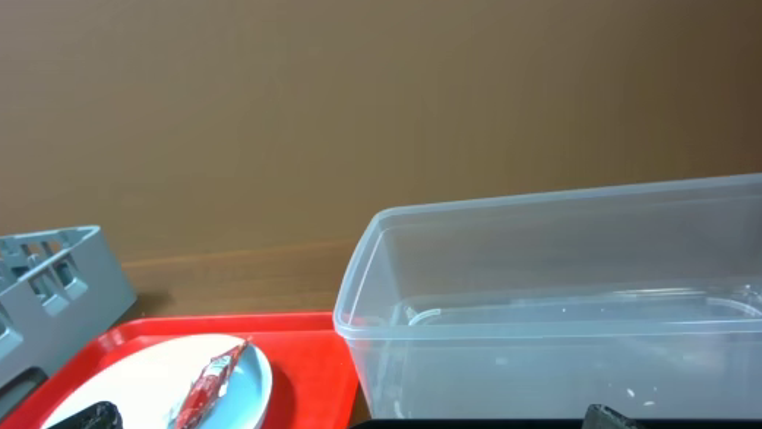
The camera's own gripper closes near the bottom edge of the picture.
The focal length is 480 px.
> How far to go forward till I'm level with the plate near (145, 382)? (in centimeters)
About 26.4 centimeters
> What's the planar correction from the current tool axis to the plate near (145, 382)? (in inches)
Left by 7.3 inches, down by 8.3 inches
